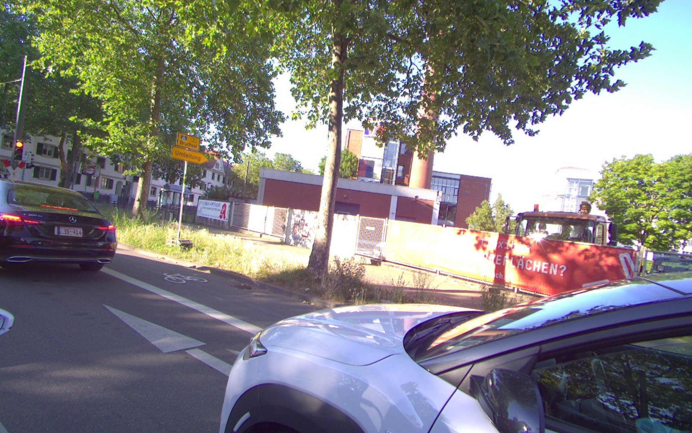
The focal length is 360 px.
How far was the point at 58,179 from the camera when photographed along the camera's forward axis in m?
49.3

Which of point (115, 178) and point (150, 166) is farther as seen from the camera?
point (115, 178)

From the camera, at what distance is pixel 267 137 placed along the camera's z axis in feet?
60.2

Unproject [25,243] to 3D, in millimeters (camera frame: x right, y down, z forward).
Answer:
(-4646, 241, 5123)

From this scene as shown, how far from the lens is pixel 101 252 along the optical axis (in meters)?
6.06

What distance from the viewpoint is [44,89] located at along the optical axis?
3114 cm

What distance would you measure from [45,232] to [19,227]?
0.94 ft

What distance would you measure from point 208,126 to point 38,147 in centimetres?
4293

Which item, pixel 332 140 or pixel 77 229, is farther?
pixel 332 140

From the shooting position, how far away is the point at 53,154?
1902 inches

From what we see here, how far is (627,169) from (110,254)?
1187 inches

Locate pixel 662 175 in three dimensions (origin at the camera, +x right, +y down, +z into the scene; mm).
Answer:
(20574, -3184, 23207)

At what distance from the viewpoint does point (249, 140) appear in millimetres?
20963

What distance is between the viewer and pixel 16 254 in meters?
5.12

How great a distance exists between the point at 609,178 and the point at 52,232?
32.9 m

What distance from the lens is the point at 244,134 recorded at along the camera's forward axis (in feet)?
60.9

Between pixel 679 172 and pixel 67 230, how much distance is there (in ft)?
102

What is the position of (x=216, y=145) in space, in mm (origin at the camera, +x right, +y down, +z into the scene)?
(-7345, -4369, 19937)

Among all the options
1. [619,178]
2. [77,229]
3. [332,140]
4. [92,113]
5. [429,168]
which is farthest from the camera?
[429,168]

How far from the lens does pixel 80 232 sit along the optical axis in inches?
226

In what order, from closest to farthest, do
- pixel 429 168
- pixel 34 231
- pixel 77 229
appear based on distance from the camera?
1. pixel 34 231
2. pixel 77 229
3. pixel 429 168

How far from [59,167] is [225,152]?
145 feet

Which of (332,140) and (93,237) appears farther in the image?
(332,140)
